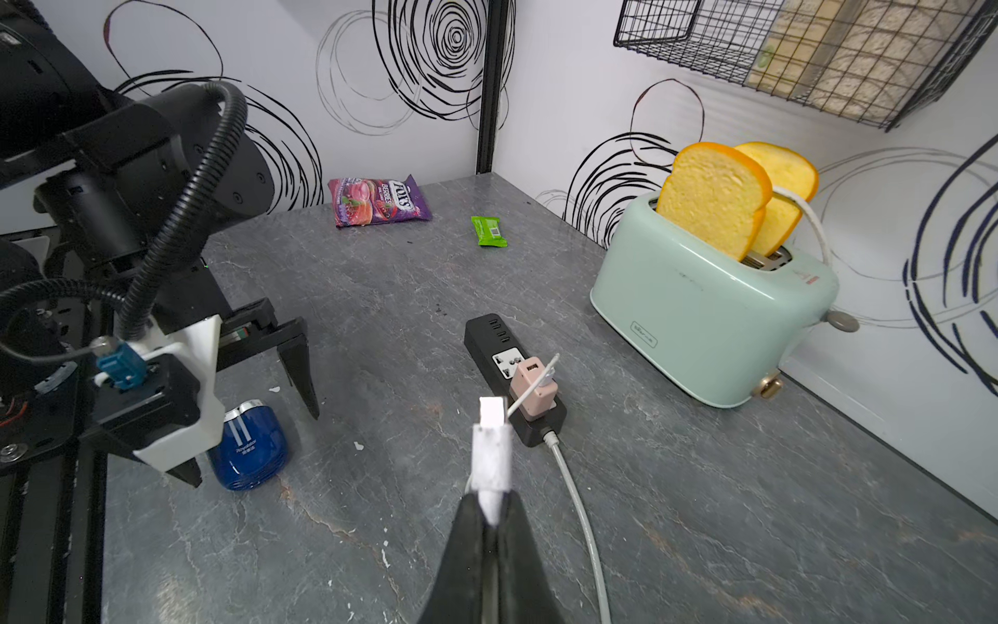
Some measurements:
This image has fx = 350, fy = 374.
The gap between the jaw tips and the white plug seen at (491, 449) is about 1.8 centimeters.
